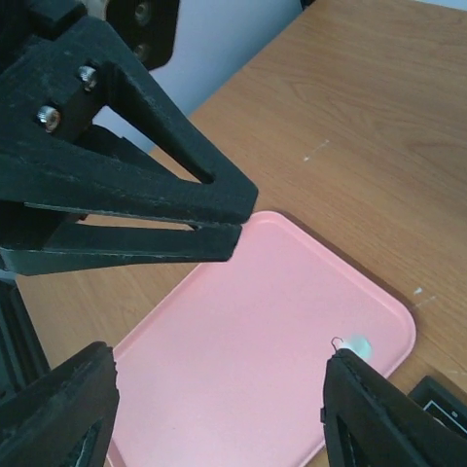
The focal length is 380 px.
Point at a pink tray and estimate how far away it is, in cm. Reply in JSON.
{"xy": [222, 367], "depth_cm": 38.7}
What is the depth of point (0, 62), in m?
0.102
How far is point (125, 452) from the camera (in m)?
0.382
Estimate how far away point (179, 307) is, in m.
0.440
